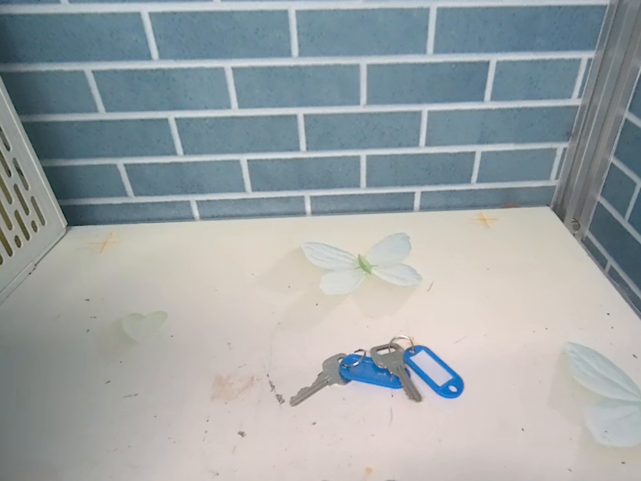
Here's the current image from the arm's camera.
Estimate, in the real 3D scene, the distance from the surface at 142,216 to the surface at 477,348. Reply in plain English.

The distance of the surface at 142,216 from the surface at 477,348 is about 393 mm.

Estimate, in the real 3D scene, the distance from the surface at 121,358 to the surface at 76,293. Reply in plain English.

The distance of the surface at 121,358 from the surface at 76,293 is about 100 mm.

Estimate, in the real 3D scene, the distance from the surface at 202,305 to the surface at 592,174. Reply in plain English.

The distance of the surface at 202,305 from the surface at 592,174 is about 420 mm.

